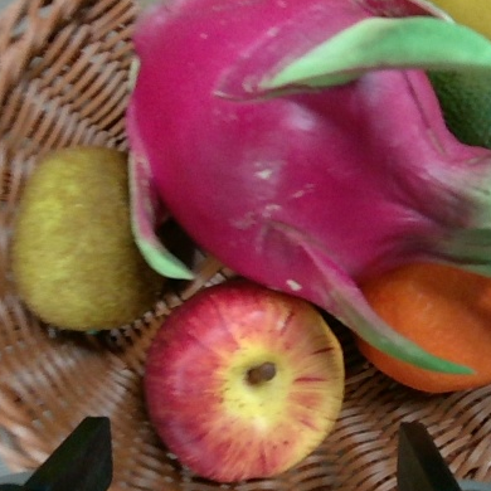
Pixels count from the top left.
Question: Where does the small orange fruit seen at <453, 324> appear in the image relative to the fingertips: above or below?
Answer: above

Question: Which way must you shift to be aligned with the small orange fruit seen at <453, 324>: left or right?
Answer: right

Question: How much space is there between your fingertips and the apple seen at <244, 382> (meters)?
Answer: about 0.024 m

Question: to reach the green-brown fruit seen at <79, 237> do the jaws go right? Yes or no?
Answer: no

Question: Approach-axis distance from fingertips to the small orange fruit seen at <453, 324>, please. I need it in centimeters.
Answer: about 0.8 cm

